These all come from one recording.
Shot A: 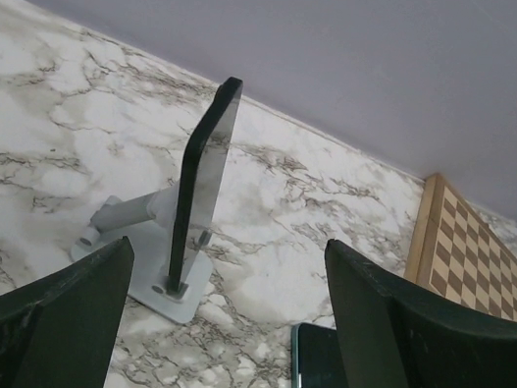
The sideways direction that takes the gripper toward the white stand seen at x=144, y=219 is left.
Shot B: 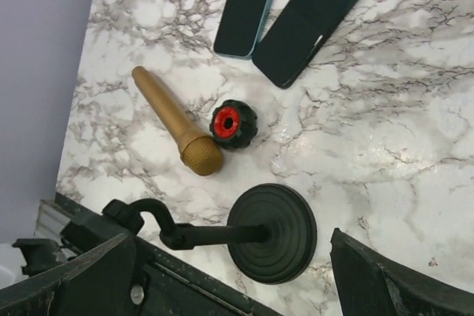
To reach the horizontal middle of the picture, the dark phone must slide left.
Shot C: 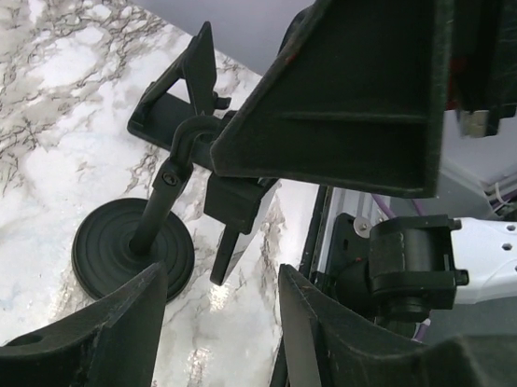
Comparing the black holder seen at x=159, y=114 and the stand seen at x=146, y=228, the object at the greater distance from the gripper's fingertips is the black holder.
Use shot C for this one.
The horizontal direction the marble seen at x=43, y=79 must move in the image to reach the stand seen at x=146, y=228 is right.
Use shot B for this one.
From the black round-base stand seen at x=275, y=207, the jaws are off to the left as seen in the photo.
